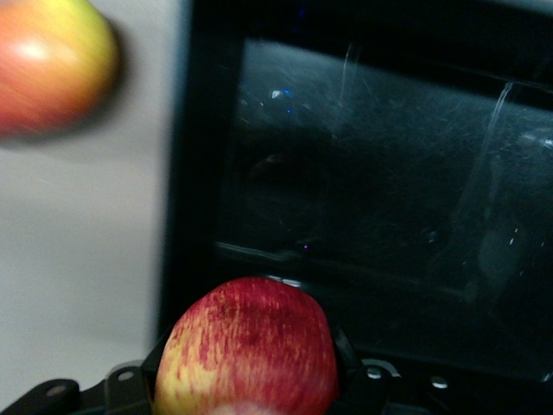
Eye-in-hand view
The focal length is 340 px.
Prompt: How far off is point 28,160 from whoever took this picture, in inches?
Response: ~9 inches.

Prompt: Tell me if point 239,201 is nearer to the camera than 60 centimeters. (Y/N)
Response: Y.

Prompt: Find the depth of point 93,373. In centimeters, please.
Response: ~30 centimeters.

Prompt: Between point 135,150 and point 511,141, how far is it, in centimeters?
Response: ~24 centimeters.

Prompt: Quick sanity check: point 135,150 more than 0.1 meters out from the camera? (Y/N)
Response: Y.

